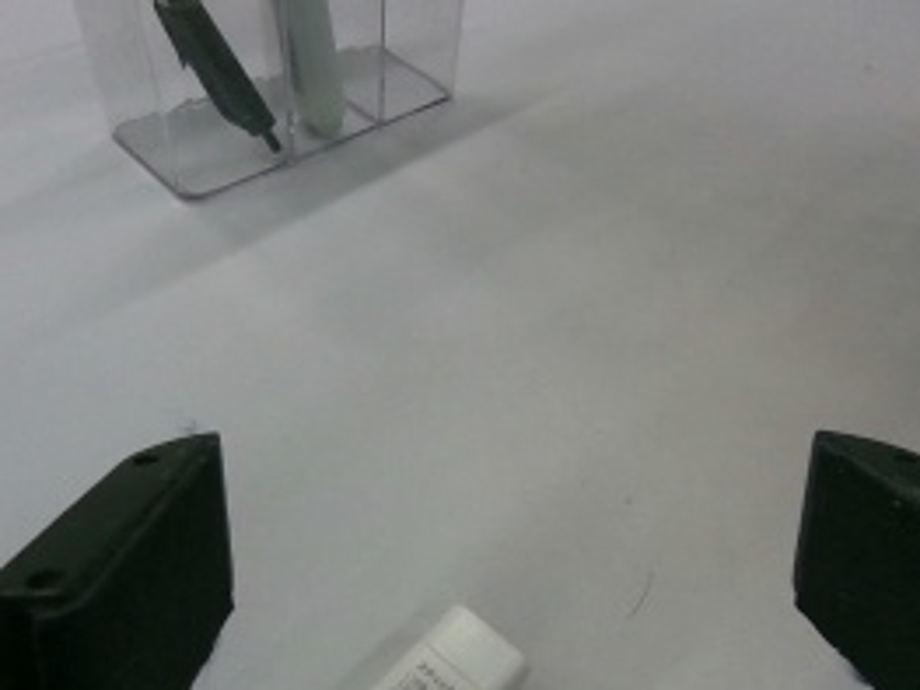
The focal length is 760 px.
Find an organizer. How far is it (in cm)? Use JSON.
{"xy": [344, 61], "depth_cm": 26.5}
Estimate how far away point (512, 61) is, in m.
0.343
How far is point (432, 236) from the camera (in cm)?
25.9
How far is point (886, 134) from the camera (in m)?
0.331
